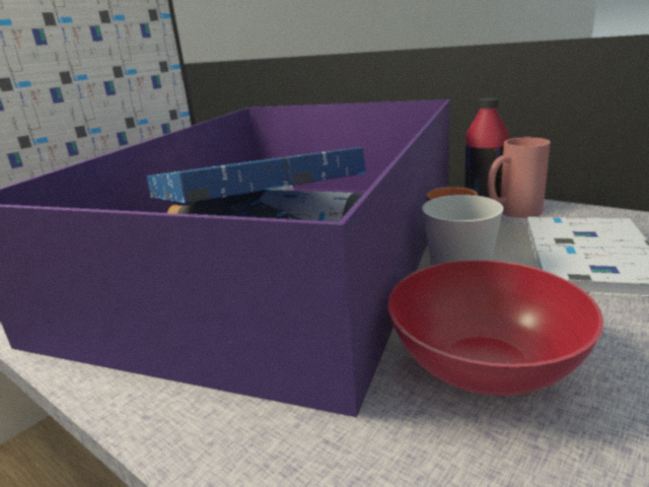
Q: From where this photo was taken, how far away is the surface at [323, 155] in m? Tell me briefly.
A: It's roughly 0.500 m from the lens.
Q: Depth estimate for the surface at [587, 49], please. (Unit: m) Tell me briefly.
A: I'd say 0.895 m.
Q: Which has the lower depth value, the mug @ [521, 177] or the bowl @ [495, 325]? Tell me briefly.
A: It looks like the bowl is nearer.
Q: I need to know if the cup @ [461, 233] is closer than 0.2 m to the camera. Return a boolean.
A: False
